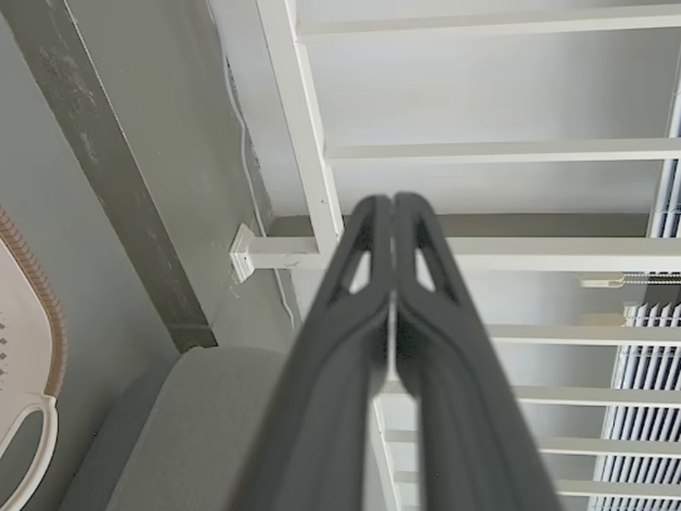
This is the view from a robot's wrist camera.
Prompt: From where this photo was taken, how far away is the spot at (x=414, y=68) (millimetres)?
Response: About 1028mm

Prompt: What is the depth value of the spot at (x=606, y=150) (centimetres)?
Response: About 78.7cm

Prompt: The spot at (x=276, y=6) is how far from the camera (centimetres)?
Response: About 70.6cm

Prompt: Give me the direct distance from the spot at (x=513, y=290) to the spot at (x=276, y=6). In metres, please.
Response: About 0.748m

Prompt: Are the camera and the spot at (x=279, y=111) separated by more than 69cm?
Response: Yes

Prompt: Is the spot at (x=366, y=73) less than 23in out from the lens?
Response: No

